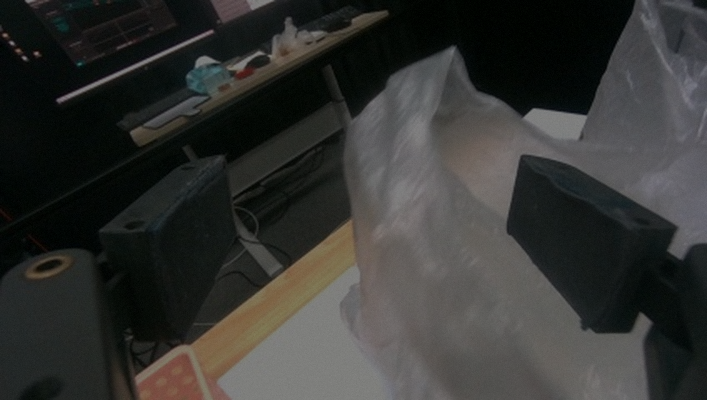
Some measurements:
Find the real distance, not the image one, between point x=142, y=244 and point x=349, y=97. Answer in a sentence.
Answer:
A string stretched from point x=142, y=244 to point x=349, y=97 would measure 230.1 cm.
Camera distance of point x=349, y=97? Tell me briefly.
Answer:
Point x=349, y=97 appears at a camera distance of 227.2 cm.
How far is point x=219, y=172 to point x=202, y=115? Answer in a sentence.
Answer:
Point x=202, y=115 lies at a distance from point x=219, y=172 of about 103.9 cm.
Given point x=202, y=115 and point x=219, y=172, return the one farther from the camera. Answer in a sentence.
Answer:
From the camera's viewpoint, the farther of point x=202, y=115 and point x=219, y=172 is point x=202, y=115.
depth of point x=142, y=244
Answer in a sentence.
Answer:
The distance between the camera and point x=142, y=244 comes out to 6.7 cm.
